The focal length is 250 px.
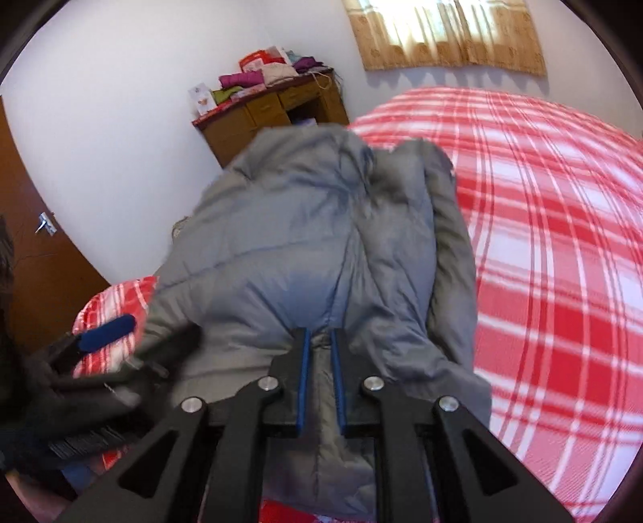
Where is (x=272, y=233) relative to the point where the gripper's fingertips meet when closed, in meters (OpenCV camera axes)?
(-0.025, -0.059, 0.007)

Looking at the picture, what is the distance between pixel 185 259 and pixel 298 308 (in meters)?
0.089

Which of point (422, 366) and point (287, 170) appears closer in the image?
point (422, 366)

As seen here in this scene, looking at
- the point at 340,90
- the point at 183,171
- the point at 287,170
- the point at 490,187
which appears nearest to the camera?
the point at 287,170

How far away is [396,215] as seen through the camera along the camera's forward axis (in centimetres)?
13.5

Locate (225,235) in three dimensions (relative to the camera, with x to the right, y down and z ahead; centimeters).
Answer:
(-5.6, -2.4, 14.7)

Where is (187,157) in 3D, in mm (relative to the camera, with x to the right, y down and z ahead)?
(-917, -843, 1454)

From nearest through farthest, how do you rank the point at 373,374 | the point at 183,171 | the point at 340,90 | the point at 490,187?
the point at 373,374 → the point at 490,187 → the point at 183,171 → the point at 340,90

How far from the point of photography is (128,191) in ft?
3.921

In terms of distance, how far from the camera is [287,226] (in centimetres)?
13.8

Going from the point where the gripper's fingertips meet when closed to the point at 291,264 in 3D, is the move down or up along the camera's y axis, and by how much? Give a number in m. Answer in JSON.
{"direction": "up", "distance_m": 0.041}

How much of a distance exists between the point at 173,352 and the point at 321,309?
78mm

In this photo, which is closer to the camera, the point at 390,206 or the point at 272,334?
the point at 272,334

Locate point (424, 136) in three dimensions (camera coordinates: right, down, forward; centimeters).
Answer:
(20.2, -25.0, 36.3)

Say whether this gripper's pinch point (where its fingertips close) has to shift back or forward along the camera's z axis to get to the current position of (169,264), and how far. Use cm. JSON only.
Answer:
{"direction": "forward", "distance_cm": 2.7}

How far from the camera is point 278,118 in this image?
1.353 metres

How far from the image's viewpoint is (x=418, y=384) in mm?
85

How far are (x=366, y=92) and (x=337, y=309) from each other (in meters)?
2.262

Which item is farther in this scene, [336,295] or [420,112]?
[420,112]

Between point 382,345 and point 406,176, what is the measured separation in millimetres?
110

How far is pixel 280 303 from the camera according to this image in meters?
0.119

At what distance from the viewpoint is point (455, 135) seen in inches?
13.55

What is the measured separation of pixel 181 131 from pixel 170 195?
485 millimetres

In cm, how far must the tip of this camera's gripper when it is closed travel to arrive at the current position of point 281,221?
7.1

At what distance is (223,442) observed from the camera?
0.160 ft

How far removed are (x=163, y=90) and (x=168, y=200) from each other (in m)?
0.854

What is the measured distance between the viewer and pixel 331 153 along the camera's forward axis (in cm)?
16.9
